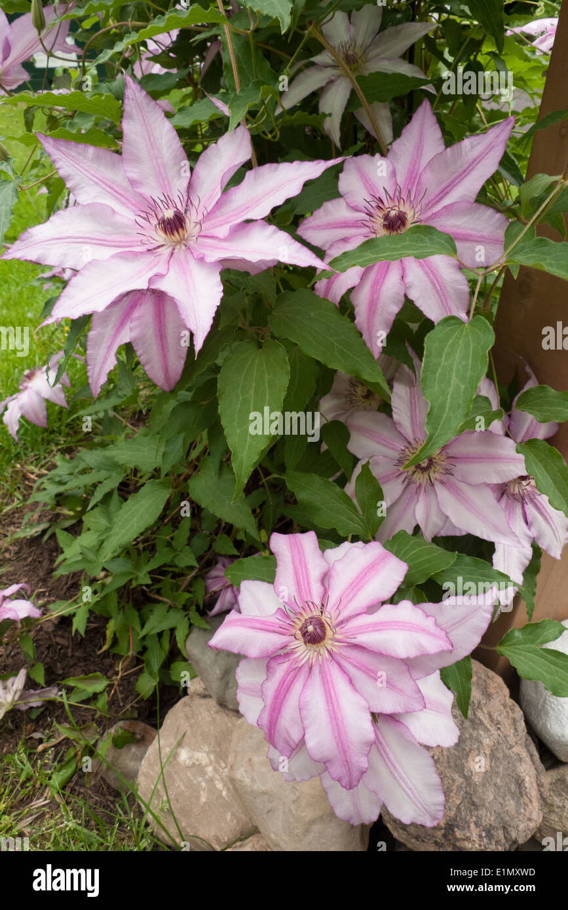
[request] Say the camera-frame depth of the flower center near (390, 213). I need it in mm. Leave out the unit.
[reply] 520
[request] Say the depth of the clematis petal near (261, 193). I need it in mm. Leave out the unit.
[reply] 464
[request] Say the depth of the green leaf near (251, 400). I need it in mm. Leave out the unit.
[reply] 491
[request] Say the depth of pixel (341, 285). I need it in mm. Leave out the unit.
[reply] 497
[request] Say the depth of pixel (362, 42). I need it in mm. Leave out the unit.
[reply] 556
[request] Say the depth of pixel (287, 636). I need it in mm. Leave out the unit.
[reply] 521
